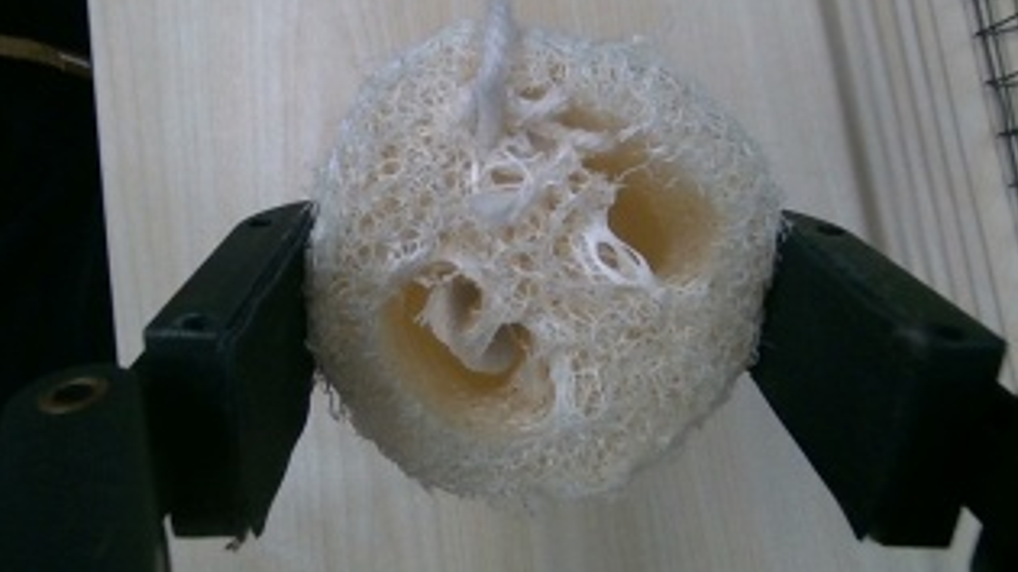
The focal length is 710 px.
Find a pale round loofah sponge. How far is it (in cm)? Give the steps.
Location: (547, 227)
Edges: (511, 496), (568, 37)
Span in the image = √((568 − 511)² + (496 − 37)²) = 463 px
True span ≈ 5.6 cm
Depth = focal length × true span / span in the image = 710 × 5.6 / 463 = 8.6 cm
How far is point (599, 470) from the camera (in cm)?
8.3
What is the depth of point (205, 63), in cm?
20.4
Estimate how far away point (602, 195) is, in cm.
8.3
